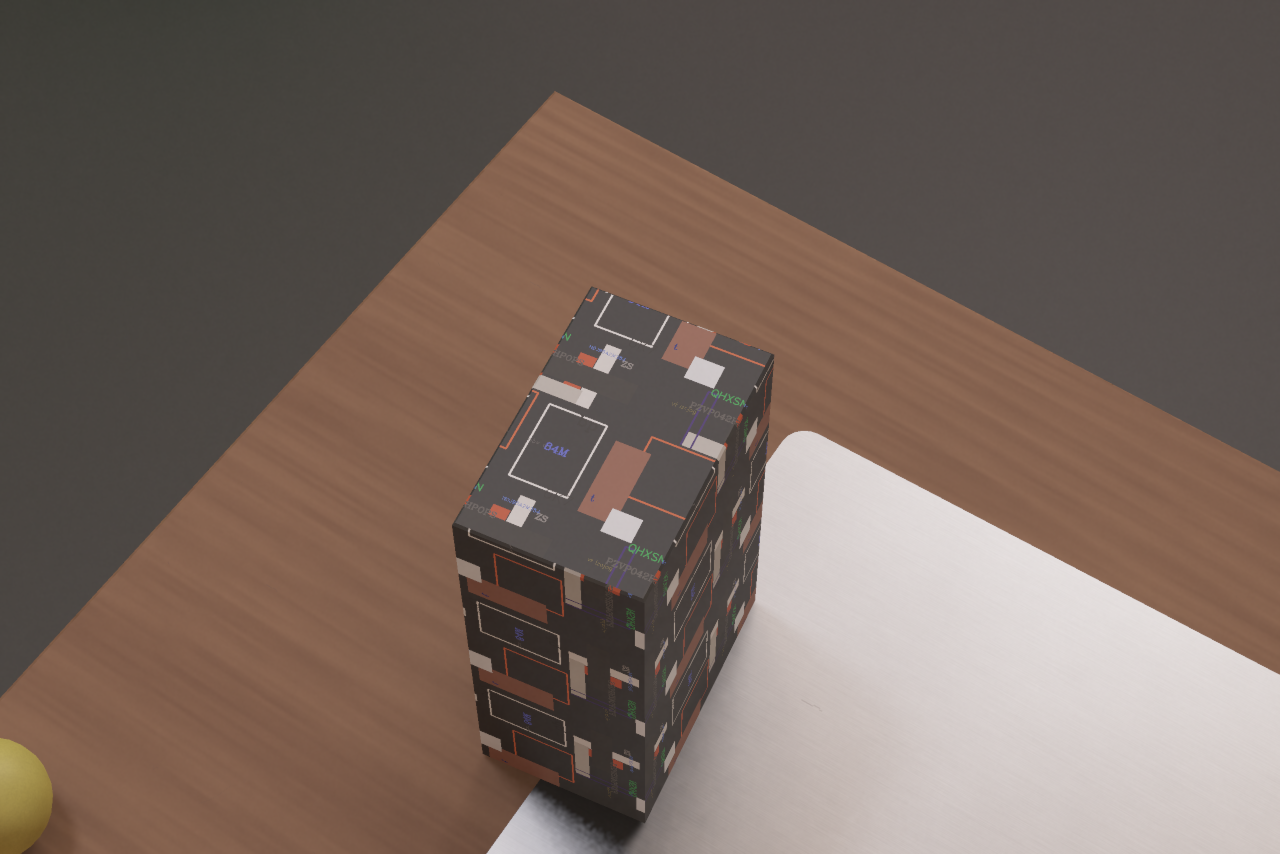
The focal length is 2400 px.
**Question:** Kindly provide the distance between point (507, 505) and point (15, 791).
A) 0.124 m B) 0.214 m
**Answer:** B

**Question:** Check whether the distance from the camera to point (293, 752) is below 0.4 m.
A) Yes B) No
**Answer:** B

**Question:** between point (744, 340) and the box at (615, 549) which is further from camera
A) point (744, 340) B) the box at (615, 549)
**Answer:** A

**Question:** Along the viewing direction, how far away is point (507, 505)?
A) 0.500 m B) 0.721 m
**Answer:** B

**Question:** Point (558, 229) — depth?
A) 0.232 m B) 0.112 m C) 0.982 m D) 0.477 m
**Answer:** C

**Question:** Please determine how far apart the box at (615, 549) and point (558, 229) are.
A) 0.464 m B) 0.295 m
**Answer:** B

**Question:** Roughly how far is point (5, 753) from point (744, 340) in the actual scene?
A) 0.622 m B) 0.326 m
**Answer:** B

